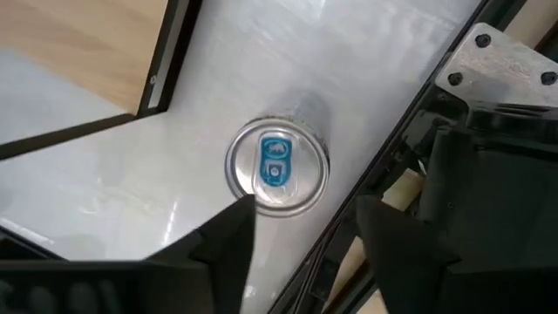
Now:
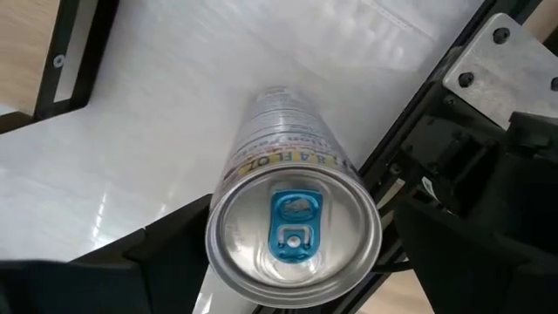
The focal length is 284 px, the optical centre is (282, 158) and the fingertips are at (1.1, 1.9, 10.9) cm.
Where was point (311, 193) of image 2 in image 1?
[285, 140]
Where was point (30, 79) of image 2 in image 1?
[136, 91]
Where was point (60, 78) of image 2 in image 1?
[153, 91]
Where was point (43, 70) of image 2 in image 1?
[144, 85]
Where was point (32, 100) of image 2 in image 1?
[136, 105]
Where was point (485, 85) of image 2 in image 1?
[473, 82]
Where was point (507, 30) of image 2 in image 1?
[488, 35]
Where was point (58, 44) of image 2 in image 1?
[154, 66]
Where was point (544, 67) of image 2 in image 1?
[529, 64]
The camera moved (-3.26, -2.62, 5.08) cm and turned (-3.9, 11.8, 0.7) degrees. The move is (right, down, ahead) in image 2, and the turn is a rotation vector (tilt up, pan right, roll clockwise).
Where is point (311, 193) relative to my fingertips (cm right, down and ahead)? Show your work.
Same point in image 1: (285, 140)
Lens distortion: small
Without the rotation = (285, 140) rotated by (3.9, -11.8, -0.7) degrees = (225, 120)
Disparity in x = 225 - 311 = -86 px
Pixels from centre = 225 - 282 = -57 px
Depth = (focal length * move right - pixels from centre * move ahead) / disparity = (284 * (-3.26) - (-57) * 5.08) / (-86) = (-925.84 - (-289.56)) / (-86) = -636.28 / (-86) = 7.4 cm
Right of the camera = (x - centre x) * depth / focal length = (311 - 282) * 7.4 / 284 = 0.8 cm
Down from the camera = (y - centre y) * depth / focal length = (193 - 158) * 7.4 / 284 = 0.9 cm
From the fingertips = (right, down, depth) - fingertips = (0.8, 0.9, 7.4) - (1.1, 1.9, 10.9) = (-0.3, -1.0, -3.5) cm
Is that point where the fingertips would close? no
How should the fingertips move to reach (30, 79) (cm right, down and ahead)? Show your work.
Same point in image 1: (136, 91)
Lens distortion: small
Without the rotation = (136, 91) rotated by (3.9, -11.8, -0.7) degrees = (47, 61)
Disparity in y = 61 - 79 = -18 px
Pixels from centre = 61 - 158 = -97 px
Depth = (focal length * move down - pixels from centre * move ahead) / disparity = (284 * (-2.62) - (-97) * 5.08) / (-18) = (-744.08 - (-492.76)) / (-18) = -251.32 / (-18) = 14.0 cm
Right of the camera ≈ -12.7 cm
Down from the camera ≈ -3.9 cm
From the fingertips = (right, down, depth) - fingertips = (-12.7, -3.9, 14.0) - (1.1, 1.9, 10.9) = (-13.8, -5.8, 3.1) cm
Is that point where the fingertips would close? no
